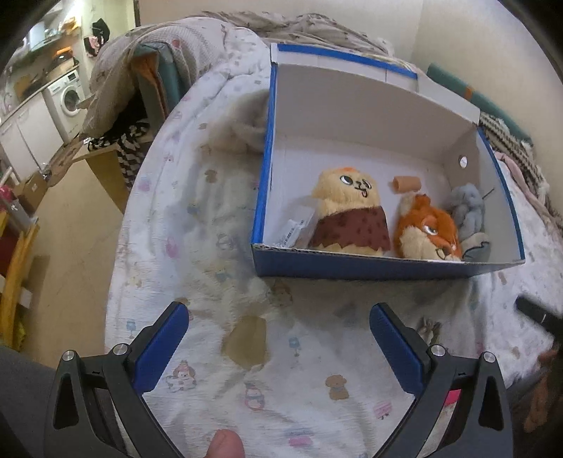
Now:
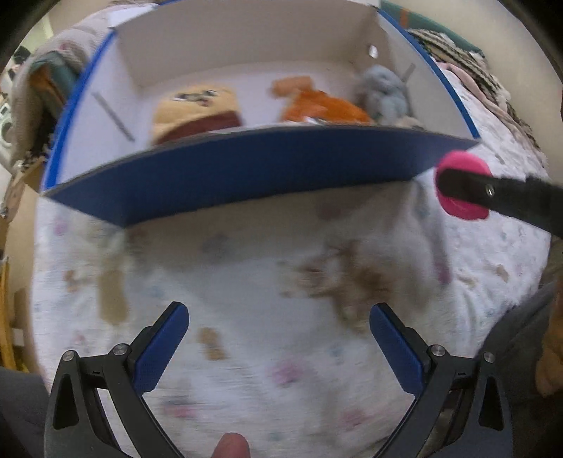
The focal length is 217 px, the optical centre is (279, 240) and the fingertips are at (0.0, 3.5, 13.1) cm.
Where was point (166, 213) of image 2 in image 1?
[312, 277]
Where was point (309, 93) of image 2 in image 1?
[422, 199]
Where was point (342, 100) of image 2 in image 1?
[445, 214]
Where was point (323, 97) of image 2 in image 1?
[433, 207]
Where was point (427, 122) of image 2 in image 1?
[491, 238]
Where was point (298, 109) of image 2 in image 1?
[420, 217]
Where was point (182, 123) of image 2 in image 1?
[350, 209]
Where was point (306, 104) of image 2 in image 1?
[424, 213]
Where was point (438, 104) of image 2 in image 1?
[504, 227]
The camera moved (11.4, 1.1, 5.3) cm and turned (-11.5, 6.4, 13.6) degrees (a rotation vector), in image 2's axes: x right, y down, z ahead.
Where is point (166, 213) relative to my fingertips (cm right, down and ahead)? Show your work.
In image 1: (312, 277)
Lens distortion: too large to triangulate
Estimated depth ≈ 17.3 cm
Right of the camera ≈ -10.0 cm
Down from the camera ≈ -2.3 cm
Offset = (right, down, depth) - fingertips = (-10.0, -2.3, 17.3) - (0.0, 3.5, 13.1) = (-10.0, -5.8, 4.2) cm
Between the fingers? no
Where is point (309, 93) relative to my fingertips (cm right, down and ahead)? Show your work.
In image 1: (422, 199)
Lens distortion: too large to triangulate
Estimated depth ≈ 19.4 cm
Right of the camera ≈ 3.3 cm
Down from the camera ≈ -15.9 cm
Offset = (right, down, depth) - fingertips = (3.3, -15.9, 19.4) - (0.0, 3.5, 13.1) = (3.3, -19.4, 6.3) cm
Between the fingers? no
